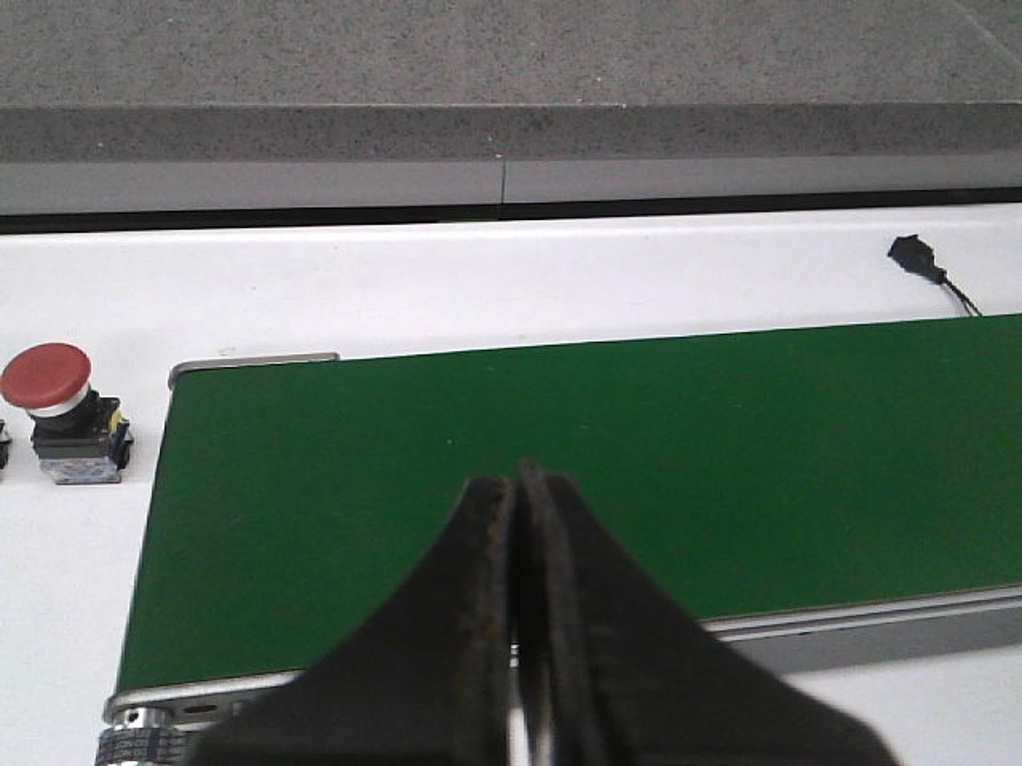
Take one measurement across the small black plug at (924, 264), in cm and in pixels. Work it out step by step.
Actual span ≈ 4.2 cm
Endpoints: (896, 240), (943, 281)
Span in the image = √((943 - 896)² + (281 - 240)²) = 62 px
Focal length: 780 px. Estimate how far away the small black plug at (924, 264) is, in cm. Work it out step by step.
Depth = focal length × actual span / span in the image = 780 × 4.2 / 62 = 52.8 cm
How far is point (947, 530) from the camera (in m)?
0.340
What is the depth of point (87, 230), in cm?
54.3
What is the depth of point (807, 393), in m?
0.388
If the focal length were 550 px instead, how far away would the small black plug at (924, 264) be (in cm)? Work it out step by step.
Depth = focal length × actual span / span in the image = 550 × 4.2 / 62 = 37.3 cm
